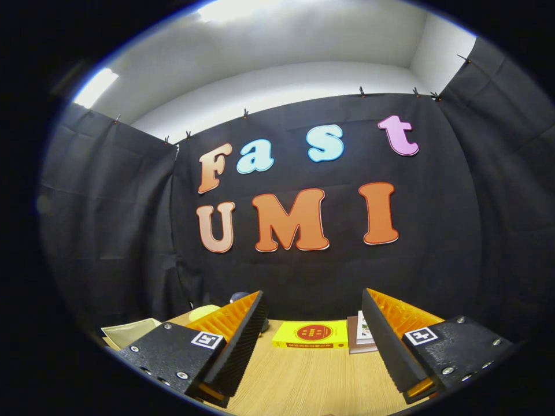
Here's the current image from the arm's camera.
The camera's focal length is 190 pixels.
Operator: From where the camera sits, does the flat yellow book at pixel [312, 335] lie nearer than the spot at pixel [225, 125]? Return JSON.
Robot: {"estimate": true}
Operator: Less than 160cm between the lens and the spot at pixel [380, 276]? Return JSON.
Robot: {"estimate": true}
Operator: which is nearer, the spot at pixel [167, 186] or the spot at pixel [438, 168]
Return JSON.
Robot: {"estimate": "spot at pixel [438, 168]"}
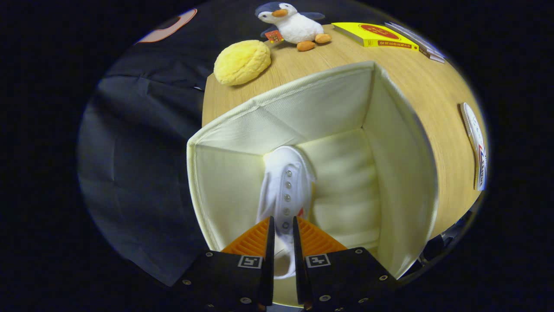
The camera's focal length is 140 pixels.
Operator: From where the camera sits, does the yellow round plush at pixel [242, 61] lie nearer than the spot at pixel [194, 155]? Return JSON.
Robot: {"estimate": false}
Operator: Less than 30cm between the lens and the spot at pixel [194, 93]? Return JSON.
Robot: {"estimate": false}
Operator: which is nearer, the spot at pixel [178, 142] or the spot at pixel [308, 143]
Return JSON.
Robot: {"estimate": "spot at pixel [308, 143]"}
